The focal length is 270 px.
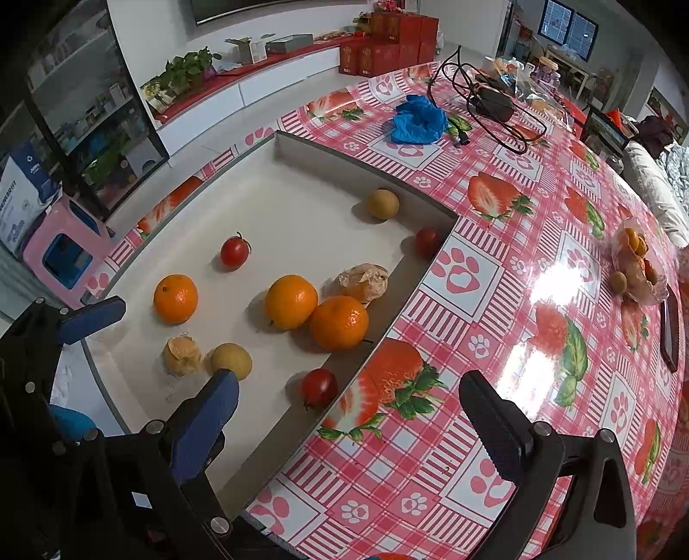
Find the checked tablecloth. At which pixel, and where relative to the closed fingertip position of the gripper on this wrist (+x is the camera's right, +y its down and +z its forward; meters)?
(495, 345), offset (0.115, 0.003, 0.053)

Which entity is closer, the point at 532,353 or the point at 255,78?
the point at 532,353

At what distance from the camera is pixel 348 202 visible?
0.776ft

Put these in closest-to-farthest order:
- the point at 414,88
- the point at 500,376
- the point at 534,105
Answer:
the point at 500,376, the point at 414,88, the point at 534,105

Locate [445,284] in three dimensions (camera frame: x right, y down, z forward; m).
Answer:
(0.080, -0.008, 0.206)

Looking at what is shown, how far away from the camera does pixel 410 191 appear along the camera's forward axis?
0.207 meters

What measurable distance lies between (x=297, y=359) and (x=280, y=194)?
16.1 cm

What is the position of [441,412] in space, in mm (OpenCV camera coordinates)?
(66, 82, 163)

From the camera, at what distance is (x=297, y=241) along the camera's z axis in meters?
0.219

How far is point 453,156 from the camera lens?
0.917ft

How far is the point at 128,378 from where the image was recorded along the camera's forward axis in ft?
0.540

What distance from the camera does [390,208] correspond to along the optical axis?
0.696 ft

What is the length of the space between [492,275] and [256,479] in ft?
0.806

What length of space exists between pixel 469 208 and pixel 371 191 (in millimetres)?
104

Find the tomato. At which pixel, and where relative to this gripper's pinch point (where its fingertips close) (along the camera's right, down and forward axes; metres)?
[320, 387], offset (-0.017, 0.019, 0.024)

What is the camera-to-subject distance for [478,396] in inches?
3.29

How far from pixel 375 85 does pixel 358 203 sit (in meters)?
0.264

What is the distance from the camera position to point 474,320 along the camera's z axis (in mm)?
191

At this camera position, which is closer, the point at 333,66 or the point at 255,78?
the point at 255,78
